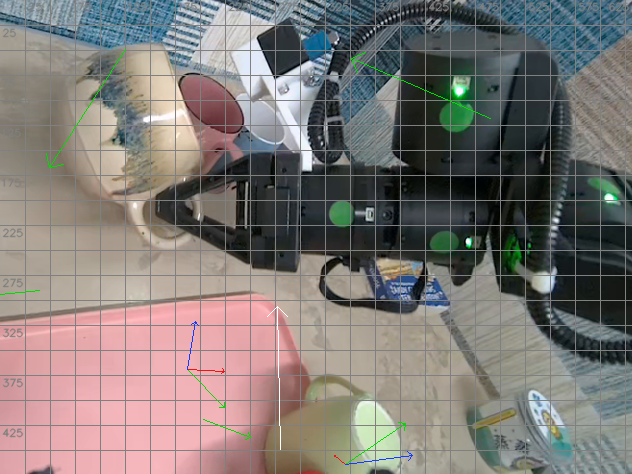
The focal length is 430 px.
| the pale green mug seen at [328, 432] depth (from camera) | 39.0 cm. |
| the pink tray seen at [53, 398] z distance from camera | 31.3 cm. |
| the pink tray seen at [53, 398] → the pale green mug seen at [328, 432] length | 22.7 cm. |
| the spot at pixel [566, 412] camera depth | 78.2 cm. |
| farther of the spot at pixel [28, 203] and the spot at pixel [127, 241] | The spot at pixel [127, 241]. |
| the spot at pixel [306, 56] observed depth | 27.7 cm. |
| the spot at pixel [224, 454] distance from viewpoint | 40.0 cm. |
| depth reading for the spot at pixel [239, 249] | 28.0 cm. |
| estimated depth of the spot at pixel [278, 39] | 27.7 cm. |
